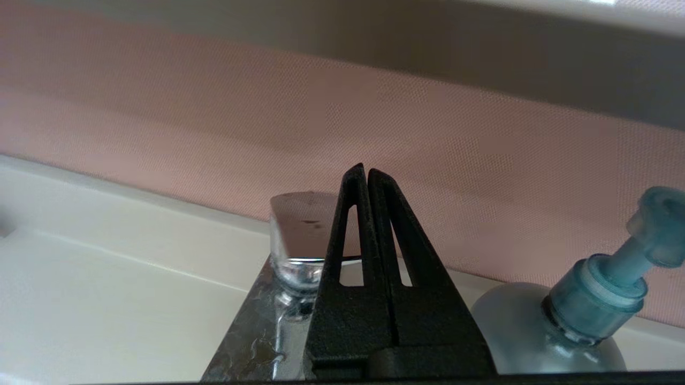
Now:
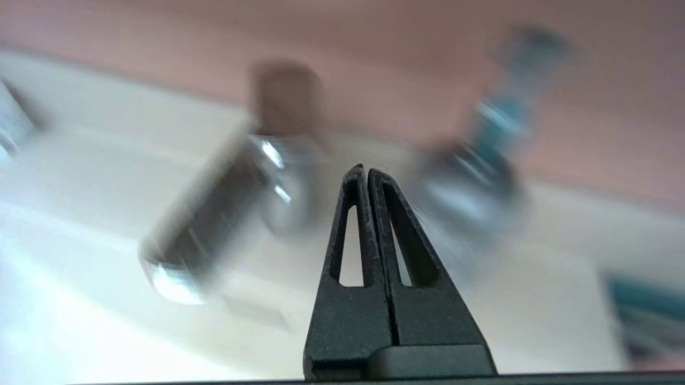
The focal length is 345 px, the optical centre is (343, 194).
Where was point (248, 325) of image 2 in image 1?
out of view
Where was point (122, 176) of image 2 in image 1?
[97, 300]
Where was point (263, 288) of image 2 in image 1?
out of view
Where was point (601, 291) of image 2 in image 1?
out of view
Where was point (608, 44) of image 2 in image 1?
out of view
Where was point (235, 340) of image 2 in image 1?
out of view
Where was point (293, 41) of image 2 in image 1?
[322, 162]
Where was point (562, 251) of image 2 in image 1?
out of view
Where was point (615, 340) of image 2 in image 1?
out of view
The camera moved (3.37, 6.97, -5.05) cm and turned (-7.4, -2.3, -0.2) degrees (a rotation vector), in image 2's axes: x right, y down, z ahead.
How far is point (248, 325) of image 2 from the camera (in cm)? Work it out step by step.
In image 1: out of view, so can't triangulate
Estimated depth ≈ 28.2 cm
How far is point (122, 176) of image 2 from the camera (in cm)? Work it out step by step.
In image 1: (97, 300)
Lens distortion: small
Corrected for the turn = (97, 300) rotated by (7.4, 2.3, 0.2) degrees = (124, 250)
Parallax in y = 250 − 176 = 74 px
Pixels from centre = 250 − 194 = 56 px
Depth = (focal length × move down − pixels from centre × move ahead) / parallax = (345 × 6.97 − 56 × (-5.05)) / 74 = (2404.65 − (-282.8)) / 74 = 2687.45 / 74 = 36.3 cm
